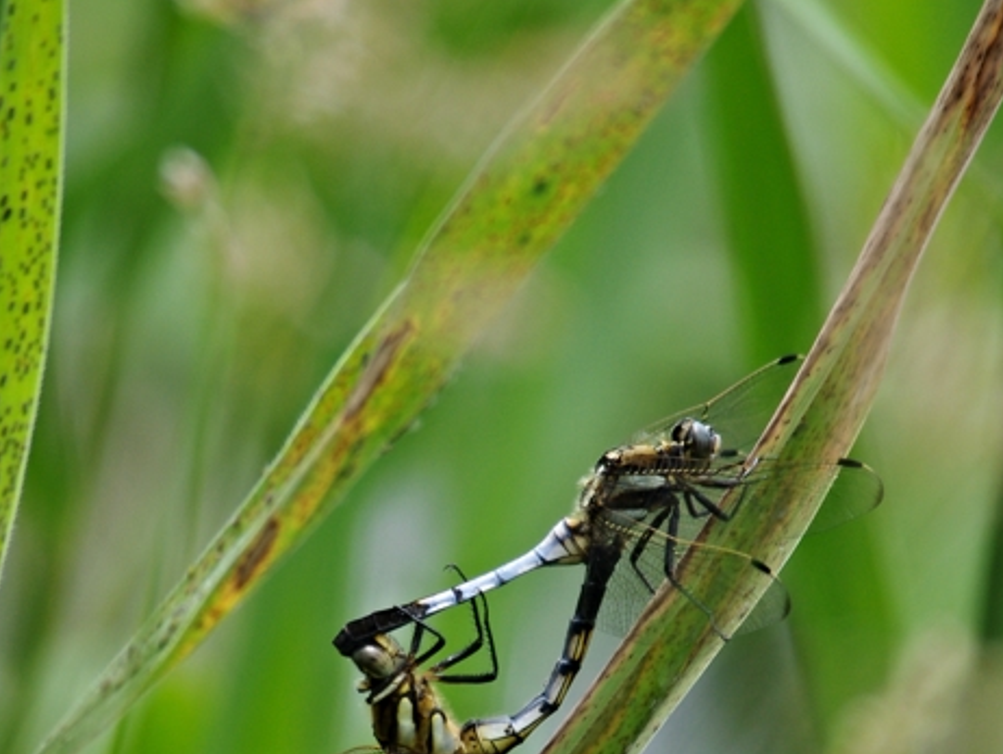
Measure the straight-line distance from the dragonfly at (652, 524) to the point at (456, 292). Use inches. Roughly is fine.
The vector from the dragonfly at (652, 524) to the point at (456, 292) has a length of 4 inches.
Say how far the point at (615, 492) is from the point at (524, 444). Use inches. Roughly is fine.
The point at (524, 444) lies at a distance from the point at (615, 492) of about 4 inches.
am i right that the point at (456, 292) is further from camera than the dragonfly at (652, 524)
Answer yes or no.
No.
